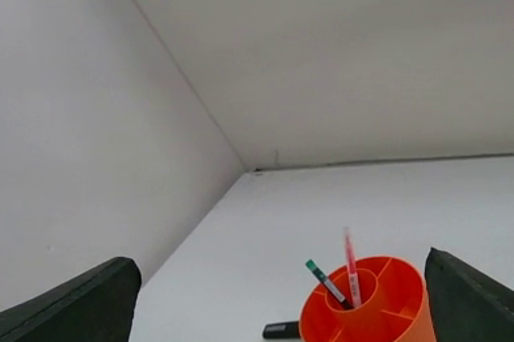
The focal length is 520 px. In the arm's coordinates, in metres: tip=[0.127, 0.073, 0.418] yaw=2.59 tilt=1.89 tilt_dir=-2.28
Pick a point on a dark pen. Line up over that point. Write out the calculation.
Dark pen: at (327, 282)
Spot straight below the gripper: below the picture
Offset right in the picture: about -0.088 m
Offset up in the picture: about 0.331 m
Picture right, in the arm's axes = (cos(yaw), sin(yaw)) = (cos(2.59), sin(2.59)) = (-0.852, 0.524)
Picture up, in the arm's axes = (-sin(yaw), cos(yaw)) = (-0.524, -0.852)
Move = offset right * picture right + offset up * picture up = -0.088 * (-0.852, 0.524) + 0.331 * (-0.524, -0.852) = (-0.098, -0.328) m
Goal = tip + move = (0.127, 0.073) + (-0.098, -0.328) = (0.029, -0.255) m
Length of the move = sqrt((-0.098)^2 + (-0.328)^2) = 0.342 m
Lined up to begin with (within 0.02 m)? 0.342 >= 0.02, so no
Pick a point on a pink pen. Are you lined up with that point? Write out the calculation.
Pink pen: at (350, 269)
Spot straight below the gripper: below the picture
Offset right in the picture: about -0.059 m
Offset up in the picture: about 0.340 m
Picture right, in the arm's axes = (cos(yaw), sin(yaw)) = (cos(2.59), sin(2.59)) = (-0.852, 0.524)
Picture up, in the arm's axes = (-sin(yaw), cos(yaw)) = (-0.524, -0.852)
Move = offset right * picture right + offset up * picture up = -0.059 * (-0.852, 0.524) + 0.340 * (-0.524, -0.852) = (-0.128, -0.321) m
Goal = tip + move = (0.127, 0.073) + (-0.128, -0.321) = (-0.001, -0.248) m
Length of the move = sqrt((-0.128)^2 + (-0.321)^2) = 0.346 m
Lined up (within 0.02 m)? 0.346 >= 0.02, so no
